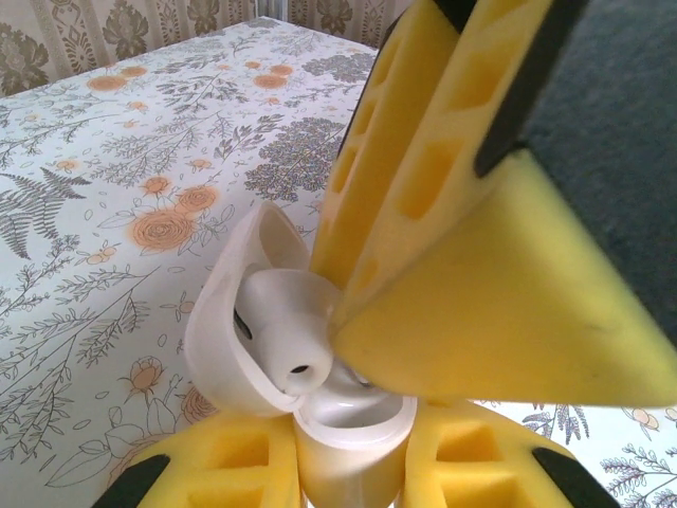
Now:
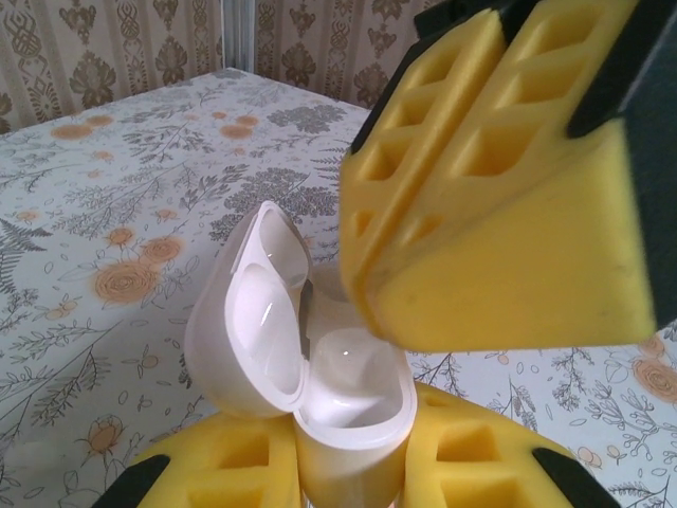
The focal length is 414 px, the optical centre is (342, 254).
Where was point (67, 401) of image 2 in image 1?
[109, 342]
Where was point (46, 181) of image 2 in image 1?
[83, 131]
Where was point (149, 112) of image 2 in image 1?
[182, 63]
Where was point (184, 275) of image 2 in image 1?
[220, 224]
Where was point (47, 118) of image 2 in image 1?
[82, 69]
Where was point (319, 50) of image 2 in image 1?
out of view
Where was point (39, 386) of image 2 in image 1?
[83, 327]
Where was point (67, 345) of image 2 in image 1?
[107, 289]
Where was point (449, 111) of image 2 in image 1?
moved
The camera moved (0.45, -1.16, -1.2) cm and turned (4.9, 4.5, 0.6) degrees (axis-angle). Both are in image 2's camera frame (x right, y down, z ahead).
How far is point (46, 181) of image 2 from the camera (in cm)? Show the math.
In image 1: (83, 131)
Lens distortion: small
Corrected for the turn = (83, 131) rotated by (-4.9, -4.5, -0.6) degrees = (41, 166)
Parallax in y = 166 - 181 = -15 px
Pixels from centre = 166 - 254 = -88 px
Depth = (focal length * move down - pixels from centre * move ahead) / parallax = (414 * (-1.16) - (-88) * (-1.2)) / (-15) = (-480.24 - 105.6) / (-15) = -585.84 / (-15) = 39.1 cm
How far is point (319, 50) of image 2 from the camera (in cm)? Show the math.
In image 1: out of view, so can't triangulate
Depth ≈ 69.3 cm
